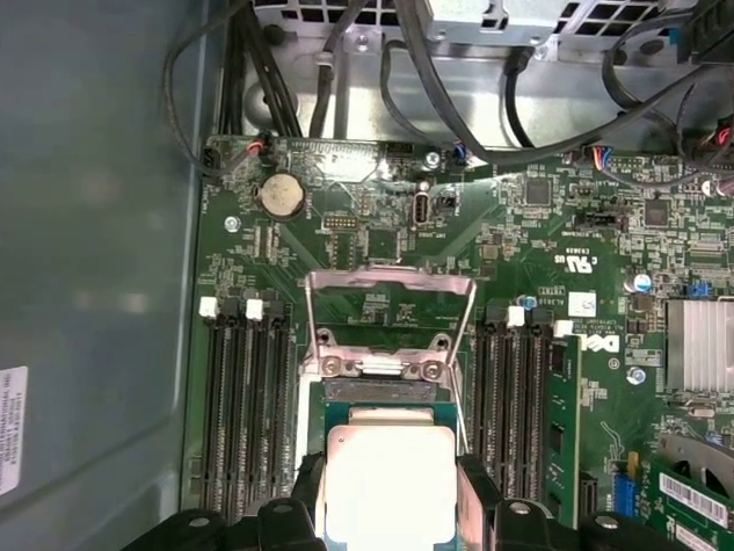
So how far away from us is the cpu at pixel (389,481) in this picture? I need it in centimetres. 14.8
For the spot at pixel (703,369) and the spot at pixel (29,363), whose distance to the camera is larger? spot at pixel (703,369)
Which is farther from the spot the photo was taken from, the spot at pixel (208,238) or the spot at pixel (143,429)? spot at pixel (208,238)
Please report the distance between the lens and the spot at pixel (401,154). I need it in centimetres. 22.1
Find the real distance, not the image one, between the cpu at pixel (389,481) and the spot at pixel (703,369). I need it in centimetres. 15.5
